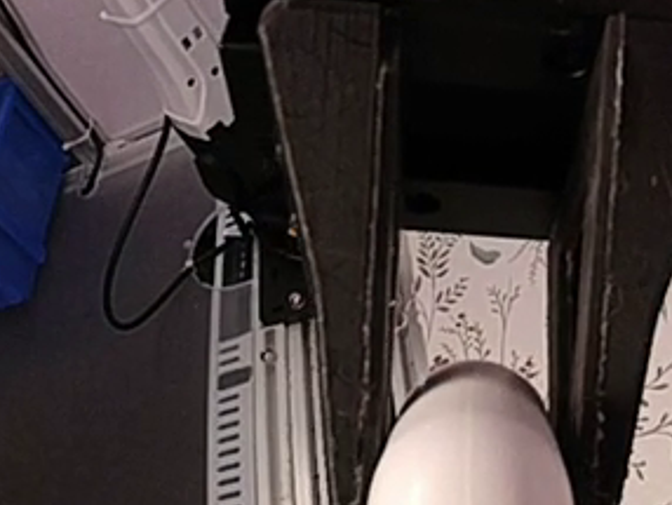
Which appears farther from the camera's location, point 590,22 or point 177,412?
point 177,412

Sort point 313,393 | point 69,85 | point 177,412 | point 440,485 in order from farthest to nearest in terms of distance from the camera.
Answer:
point 69,85 > point 177,412 > point 313,393 > point 440,485

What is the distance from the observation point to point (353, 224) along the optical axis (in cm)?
11.1

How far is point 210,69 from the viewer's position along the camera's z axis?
50.9 cm

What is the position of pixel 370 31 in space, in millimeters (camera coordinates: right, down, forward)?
(5, -33, 116)

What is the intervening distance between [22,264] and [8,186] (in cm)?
7.6

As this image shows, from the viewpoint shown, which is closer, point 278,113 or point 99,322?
point 278,113

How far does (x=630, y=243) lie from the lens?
107 mm

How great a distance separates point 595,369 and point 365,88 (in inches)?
2.03

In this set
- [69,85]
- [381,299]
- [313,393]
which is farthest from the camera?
[69,85]

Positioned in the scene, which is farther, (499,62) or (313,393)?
(313,393)

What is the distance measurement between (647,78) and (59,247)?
0.761 metres

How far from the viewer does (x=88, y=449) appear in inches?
24.33

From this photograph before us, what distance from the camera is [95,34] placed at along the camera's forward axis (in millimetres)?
761

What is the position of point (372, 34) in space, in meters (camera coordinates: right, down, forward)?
(0.005, -0.032, 0.116)

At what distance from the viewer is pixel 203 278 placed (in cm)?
67.6

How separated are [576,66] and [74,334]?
2.146 feet

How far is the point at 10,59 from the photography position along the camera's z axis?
0.758m

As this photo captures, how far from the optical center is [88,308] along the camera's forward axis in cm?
71.9

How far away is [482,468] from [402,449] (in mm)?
11

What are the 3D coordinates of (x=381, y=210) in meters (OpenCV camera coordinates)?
(0.006, -0.006, 0.112)

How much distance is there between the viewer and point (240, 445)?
0.560 meters

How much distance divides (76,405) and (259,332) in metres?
0.181
